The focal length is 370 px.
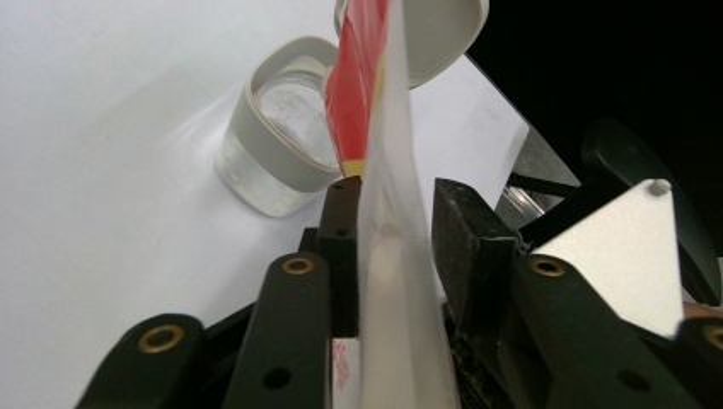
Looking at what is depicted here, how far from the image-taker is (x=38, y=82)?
22.9 cm

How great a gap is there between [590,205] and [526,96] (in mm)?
758

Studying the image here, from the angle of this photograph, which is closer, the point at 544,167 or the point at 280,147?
the point at 280,147

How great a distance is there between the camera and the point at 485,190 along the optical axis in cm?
39.7

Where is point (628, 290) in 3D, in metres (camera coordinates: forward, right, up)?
(0.110, 0.080, -0.026)

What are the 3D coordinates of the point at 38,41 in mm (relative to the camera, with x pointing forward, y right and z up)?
(235, -207, 104)

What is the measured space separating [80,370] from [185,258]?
79 mm

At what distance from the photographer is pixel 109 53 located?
0.254 meters

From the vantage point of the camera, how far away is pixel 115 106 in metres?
0.246

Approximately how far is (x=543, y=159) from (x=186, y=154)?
1.494 m

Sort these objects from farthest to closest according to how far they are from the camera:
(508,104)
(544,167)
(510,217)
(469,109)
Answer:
1. (544,167)
2. (510,217)
3. (508,104)
4. (469,109)

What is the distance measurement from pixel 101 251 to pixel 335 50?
0.184 metres

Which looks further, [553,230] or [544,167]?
[544,167]

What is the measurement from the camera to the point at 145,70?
0.263 metres

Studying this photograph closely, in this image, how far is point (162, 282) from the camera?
0.232 m

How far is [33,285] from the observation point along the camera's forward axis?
201 millimetres

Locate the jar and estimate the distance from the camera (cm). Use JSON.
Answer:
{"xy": [275, 144], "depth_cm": 18.9}

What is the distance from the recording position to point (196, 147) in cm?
26.4
